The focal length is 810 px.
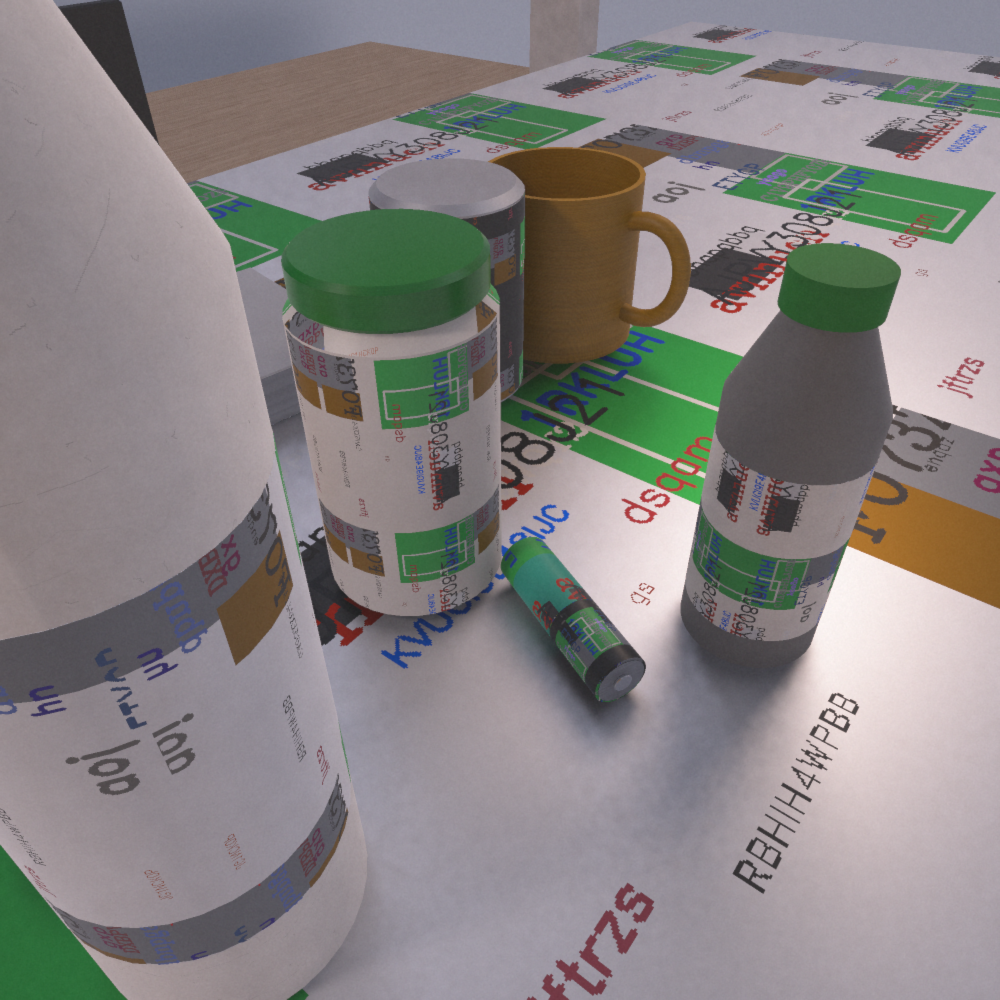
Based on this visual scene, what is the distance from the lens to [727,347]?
0.478 meters

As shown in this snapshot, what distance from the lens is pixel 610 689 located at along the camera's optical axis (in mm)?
278

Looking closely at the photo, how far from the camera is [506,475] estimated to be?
38.5 cm

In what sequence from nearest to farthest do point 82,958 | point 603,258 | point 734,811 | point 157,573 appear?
point 157,573 < point 82,958 < point 734,811 < point 603,258

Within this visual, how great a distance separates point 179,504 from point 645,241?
54.4cm

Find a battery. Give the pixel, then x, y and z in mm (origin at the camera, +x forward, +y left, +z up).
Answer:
(573, 620), at (288, -26, -43)

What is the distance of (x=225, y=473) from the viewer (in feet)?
0.410

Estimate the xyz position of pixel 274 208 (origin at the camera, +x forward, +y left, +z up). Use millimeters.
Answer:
(661, 184, 238)

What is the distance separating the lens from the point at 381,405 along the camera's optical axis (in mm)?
248

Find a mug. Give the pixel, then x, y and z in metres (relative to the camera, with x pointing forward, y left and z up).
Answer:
(587, 252), at (0.425, -0.046, 0.130)

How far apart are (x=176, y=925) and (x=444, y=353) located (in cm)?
16.0

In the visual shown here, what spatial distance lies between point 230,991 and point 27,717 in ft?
0.374

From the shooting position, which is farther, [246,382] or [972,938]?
[972,938]

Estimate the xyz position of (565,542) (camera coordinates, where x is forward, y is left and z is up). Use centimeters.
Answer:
(34.8, -2.8, -1.8)

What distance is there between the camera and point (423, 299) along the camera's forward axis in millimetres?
231

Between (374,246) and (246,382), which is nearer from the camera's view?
(246,382)

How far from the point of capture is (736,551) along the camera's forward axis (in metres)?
0.268

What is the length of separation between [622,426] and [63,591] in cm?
33.2

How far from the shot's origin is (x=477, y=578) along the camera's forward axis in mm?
311
